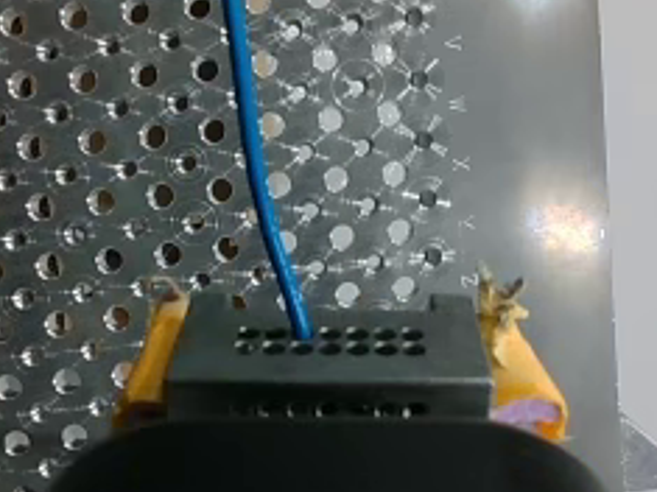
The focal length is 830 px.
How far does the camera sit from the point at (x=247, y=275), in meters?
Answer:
0.291
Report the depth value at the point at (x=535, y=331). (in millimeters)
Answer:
294
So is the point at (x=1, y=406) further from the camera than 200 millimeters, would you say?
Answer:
Yes.
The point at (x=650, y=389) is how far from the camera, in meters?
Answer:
0.304
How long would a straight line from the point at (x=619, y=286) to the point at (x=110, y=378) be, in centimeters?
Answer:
18.4
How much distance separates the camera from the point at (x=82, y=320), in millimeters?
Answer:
290
